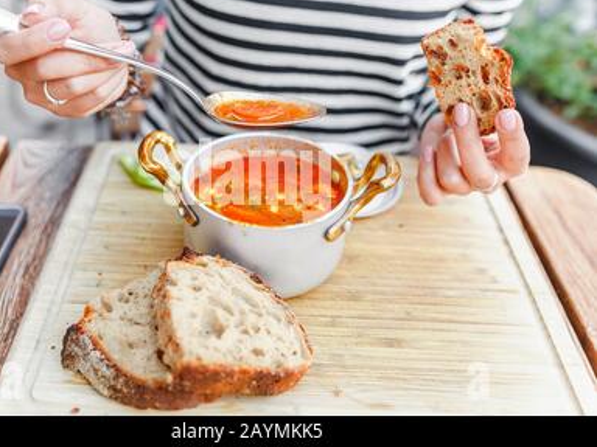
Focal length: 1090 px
Let's figure out how wide the bread slice at pixel (227, 329) is. Use inches. Round it. I'd put it at 4 inches.
Where along the depth axis is the metal spoon at pixel (100, 51), counting from the camera, in inches? Round it. Approximately 24 inches.
